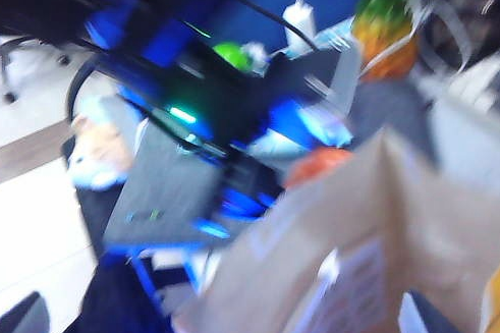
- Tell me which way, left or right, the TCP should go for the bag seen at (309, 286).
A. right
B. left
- A
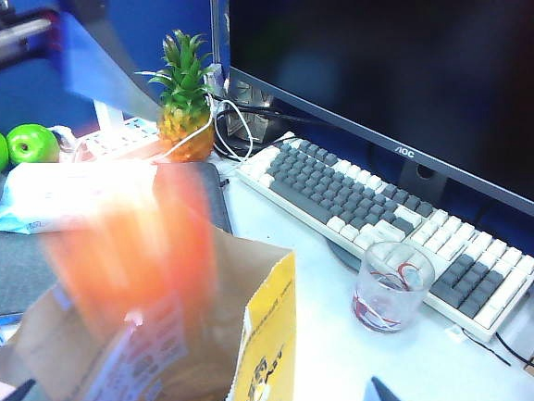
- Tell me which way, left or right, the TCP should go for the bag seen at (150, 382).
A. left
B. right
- A
